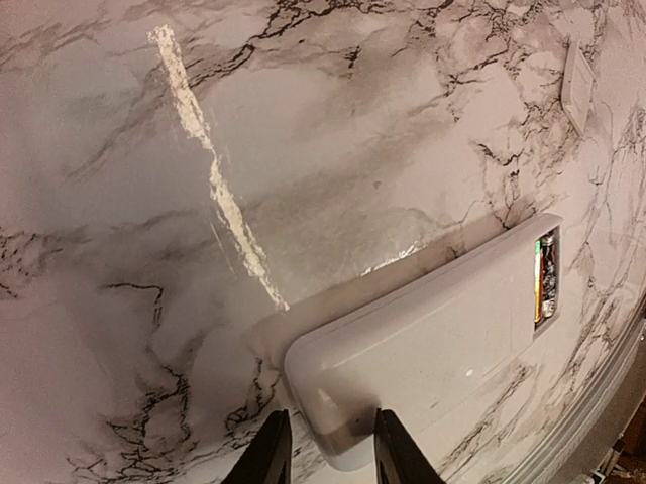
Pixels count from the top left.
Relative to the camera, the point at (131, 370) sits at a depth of 7.9 centimeters.
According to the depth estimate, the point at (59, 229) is 6.5 centimeters from the camera.
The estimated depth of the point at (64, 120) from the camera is 6.1 centimeters.
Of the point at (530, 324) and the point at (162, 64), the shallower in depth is the point at (162, 64).
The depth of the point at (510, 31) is 11.4 centimeters.
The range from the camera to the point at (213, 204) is 8.1 centimeters.
